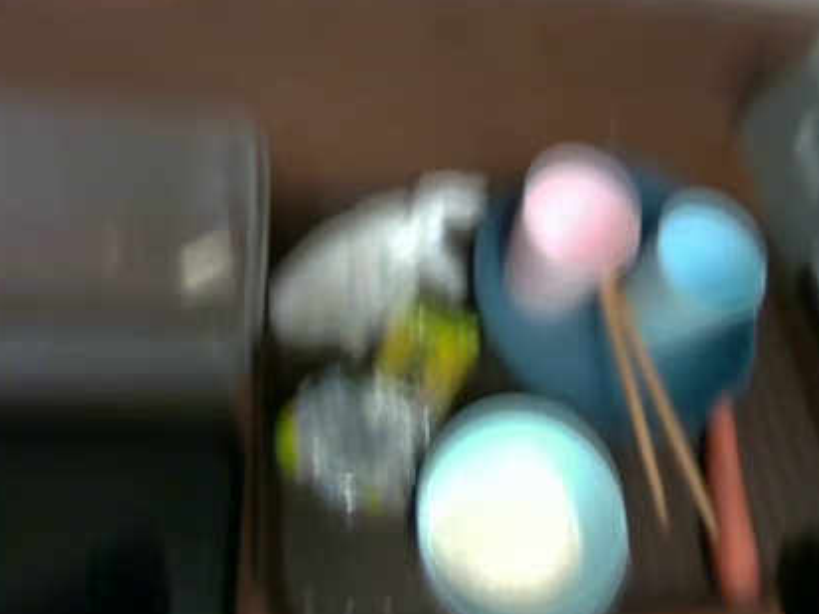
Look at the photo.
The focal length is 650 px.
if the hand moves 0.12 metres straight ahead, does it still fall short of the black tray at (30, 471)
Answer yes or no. Yes
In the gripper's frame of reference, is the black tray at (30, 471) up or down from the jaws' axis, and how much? 0.148 metres down
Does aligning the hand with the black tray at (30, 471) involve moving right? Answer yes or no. No
